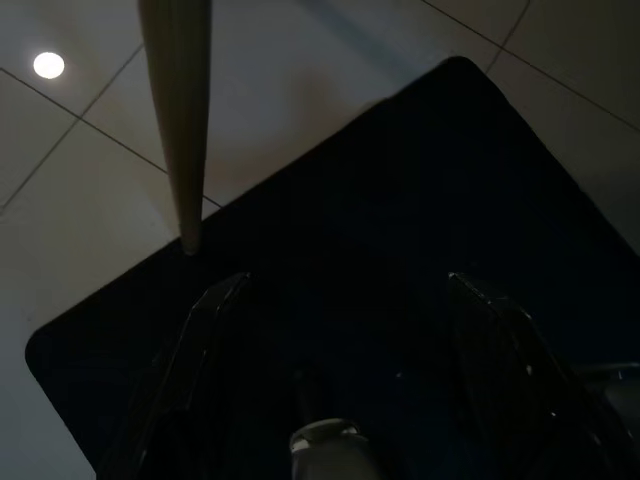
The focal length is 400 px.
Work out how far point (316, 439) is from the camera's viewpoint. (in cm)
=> It's roughly 30.1 cm from the lens.
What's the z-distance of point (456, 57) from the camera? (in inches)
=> I'd say 32.6 in.
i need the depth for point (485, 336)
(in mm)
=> Its depth is about 86 mm.
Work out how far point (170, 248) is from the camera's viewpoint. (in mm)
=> 671 mm from the camera.
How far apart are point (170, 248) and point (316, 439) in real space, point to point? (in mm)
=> Around 471 mm, point to point.
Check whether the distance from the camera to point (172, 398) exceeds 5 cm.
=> yes
